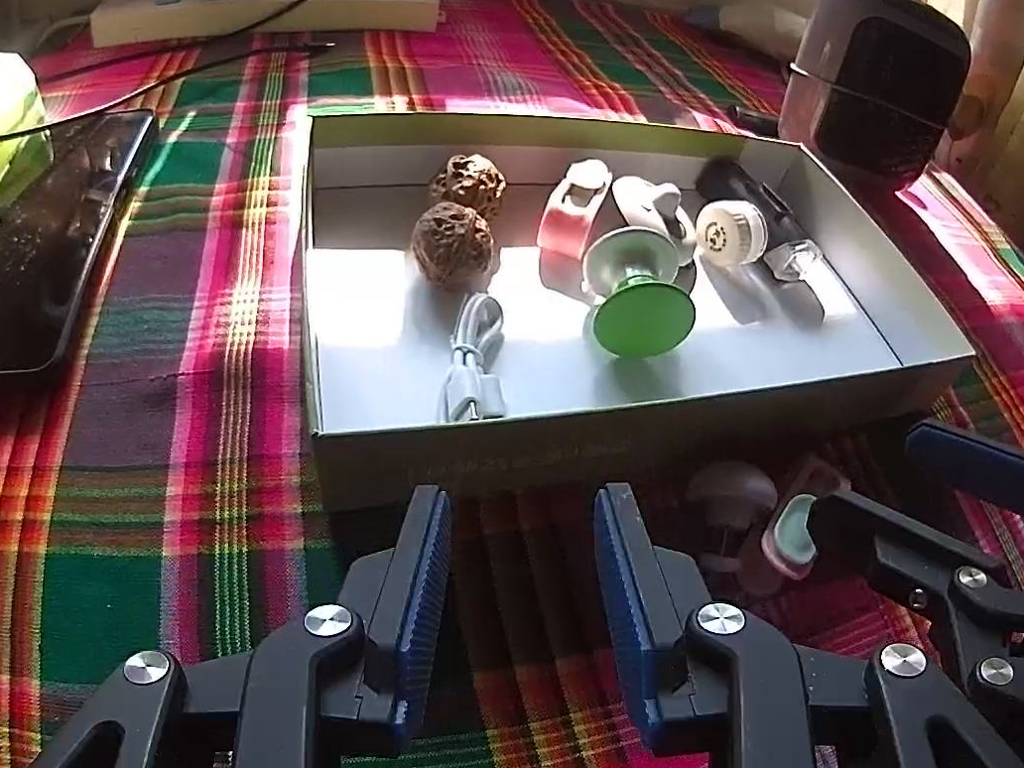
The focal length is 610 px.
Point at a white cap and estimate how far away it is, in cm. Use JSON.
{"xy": [732, 234], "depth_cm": 23.6}
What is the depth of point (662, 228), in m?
0.229
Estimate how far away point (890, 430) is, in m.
0.209
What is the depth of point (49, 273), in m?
0.169
